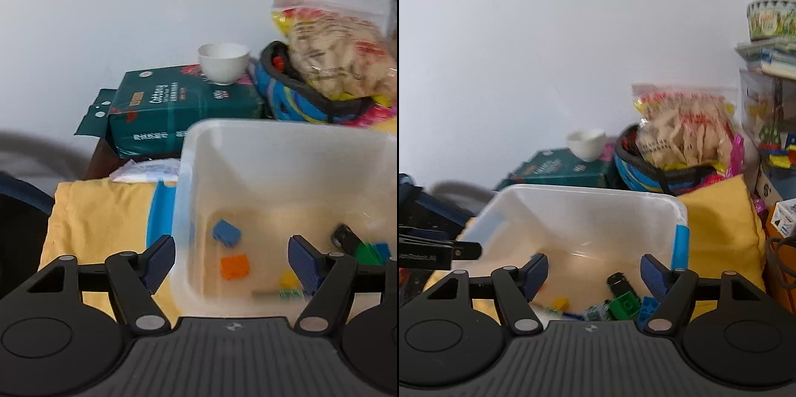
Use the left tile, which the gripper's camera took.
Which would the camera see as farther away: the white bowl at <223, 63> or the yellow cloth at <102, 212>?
the white bowl

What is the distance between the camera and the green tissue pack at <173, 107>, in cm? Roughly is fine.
43 cm

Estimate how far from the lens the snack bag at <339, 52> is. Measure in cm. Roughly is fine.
43 cm

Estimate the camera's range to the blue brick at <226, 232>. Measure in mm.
337 mm

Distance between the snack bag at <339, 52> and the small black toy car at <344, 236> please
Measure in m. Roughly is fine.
0.32 m

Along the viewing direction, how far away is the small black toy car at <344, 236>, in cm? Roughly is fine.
33 cm

